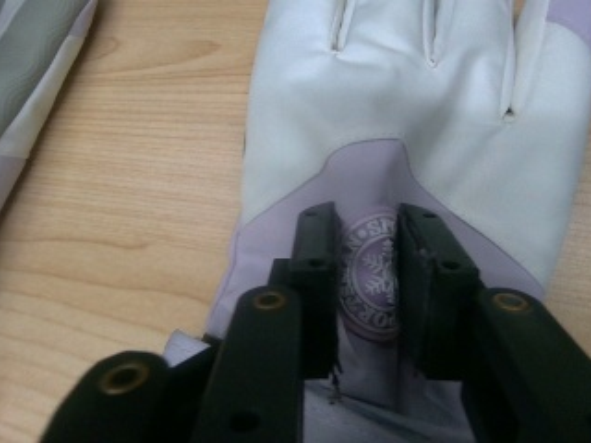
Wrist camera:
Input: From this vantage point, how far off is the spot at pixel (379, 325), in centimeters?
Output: 8.4 cm
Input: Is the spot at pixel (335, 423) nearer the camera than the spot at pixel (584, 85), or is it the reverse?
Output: the spot at pixel (335, 423)
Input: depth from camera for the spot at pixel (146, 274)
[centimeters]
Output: 15.2 cm
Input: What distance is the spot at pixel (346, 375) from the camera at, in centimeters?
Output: 8.6 cm
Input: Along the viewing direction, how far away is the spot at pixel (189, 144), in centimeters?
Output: 16.8 cm
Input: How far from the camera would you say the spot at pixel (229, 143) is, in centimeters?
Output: 16.4 cm
